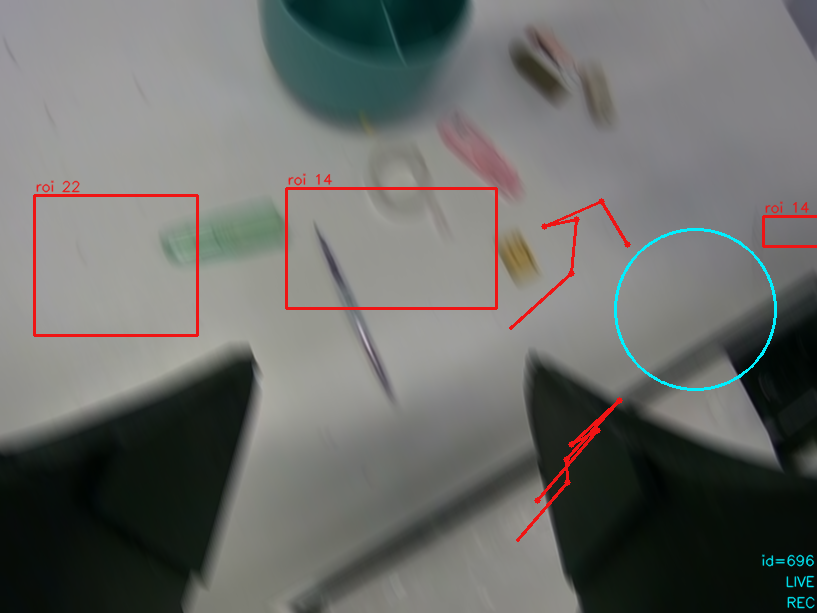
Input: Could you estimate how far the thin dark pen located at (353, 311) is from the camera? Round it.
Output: approximately 38 centimetres
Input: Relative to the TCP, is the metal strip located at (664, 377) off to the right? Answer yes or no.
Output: yes
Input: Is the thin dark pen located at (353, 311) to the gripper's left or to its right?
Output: left
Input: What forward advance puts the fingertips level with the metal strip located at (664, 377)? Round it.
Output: approximately 16 centimetres
